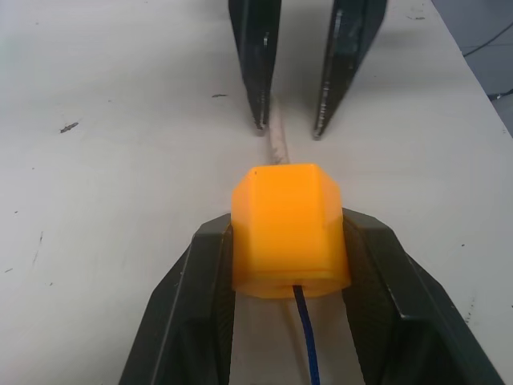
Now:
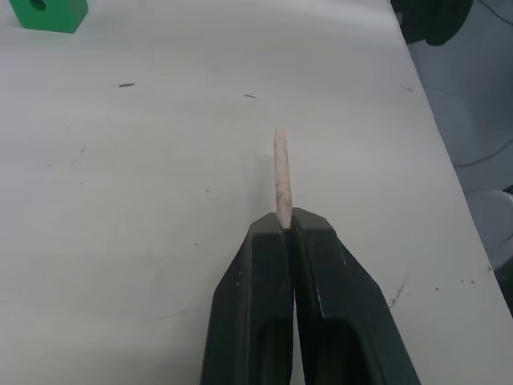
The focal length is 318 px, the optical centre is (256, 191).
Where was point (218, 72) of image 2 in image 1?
[173, 73]
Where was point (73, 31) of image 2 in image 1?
out of view
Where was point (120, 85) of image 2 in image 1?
[62, 130]
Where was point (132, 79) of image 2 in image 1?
[74, 117]
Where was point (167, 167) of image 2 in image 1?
[144, 230]
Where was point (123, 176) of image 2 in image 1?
[97, 260]
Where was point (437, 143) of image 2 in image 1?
[470, 86]
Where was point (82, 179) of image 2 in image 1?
[51, 277]
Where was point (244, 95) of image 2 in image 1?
[212, 95]
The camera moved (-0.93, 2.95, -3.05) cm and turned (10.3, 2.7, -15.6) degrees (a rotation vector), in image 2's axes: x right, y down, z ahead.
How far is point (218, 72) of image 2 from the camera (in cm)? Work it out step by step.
Match in image 1: (173, 73)
Lens distortion: small
Corrected for the turn = (173, 73) rotated by (-10.3, -2.7, 15.6) degrees = (188, 114)
Shift in y = 114 - 72 = 42 px
Pixels from centre = 114 - 191 = -77 px
Depth = (focal length * move down - pixels from centre * move ahead) / shift = (318 * 2.95 - (-77) * (-3.05)) / 42 = (938.1 - 234.85) / 42 = 703.25 / 42 = 16.7 cm
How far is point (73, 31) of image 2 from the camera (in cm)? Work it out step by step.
Match in image 1: out of view, so can't triangulate
Depth ~ 17.8 cm
